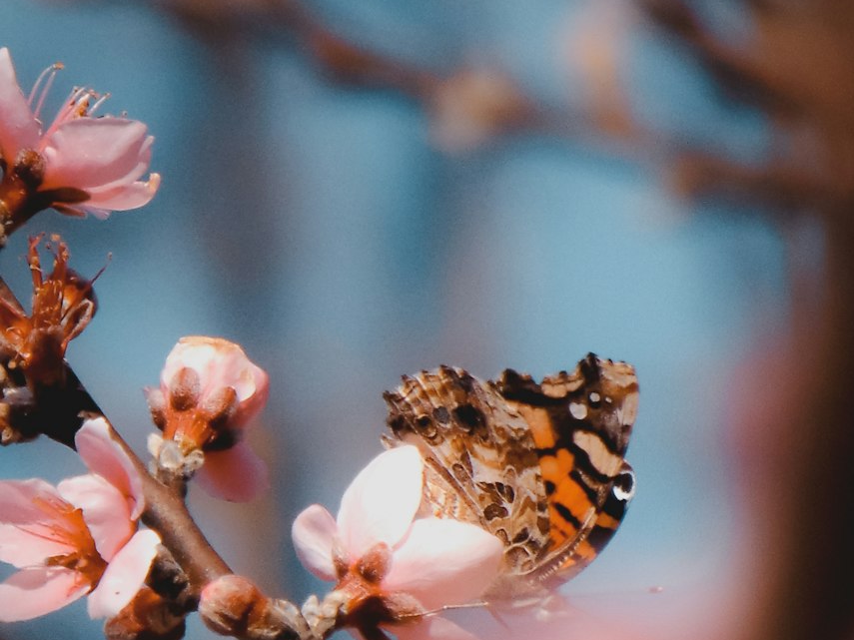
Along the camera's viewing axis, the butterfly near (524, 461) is 23 centimeters out.
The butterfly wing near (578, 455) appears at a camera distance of 23 centimeters.
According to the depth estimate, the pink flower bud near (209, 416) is 21 centimeters from the camera.
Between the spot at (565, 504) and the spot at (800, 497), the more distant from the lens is the spot at (565, 504).
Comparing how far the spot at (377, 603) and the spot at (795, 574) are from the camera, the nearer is the spot at (795, 574).
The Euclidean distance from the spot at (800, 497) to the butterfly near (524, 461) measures 13 centimeters.
